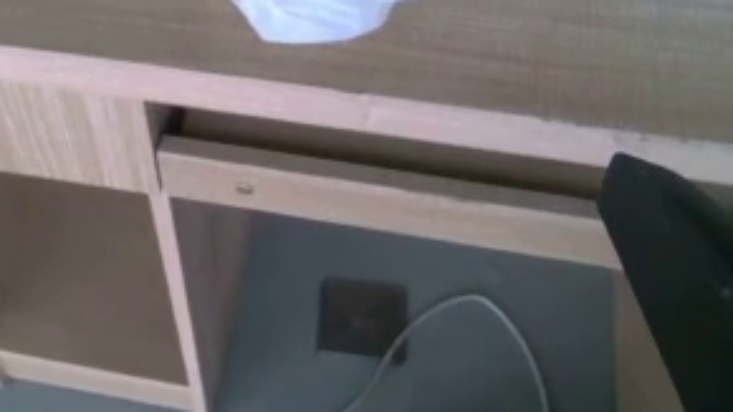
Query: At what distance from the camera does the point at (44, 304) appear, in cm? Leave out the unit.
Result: 94.8
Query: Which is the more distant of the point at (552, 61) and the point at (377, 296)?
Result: point at (377, 296)
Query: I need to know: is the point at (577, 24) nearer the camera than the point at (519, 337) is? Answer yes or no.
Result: Yes
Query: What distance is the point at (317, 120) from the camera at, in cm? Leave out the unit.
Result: 43.4
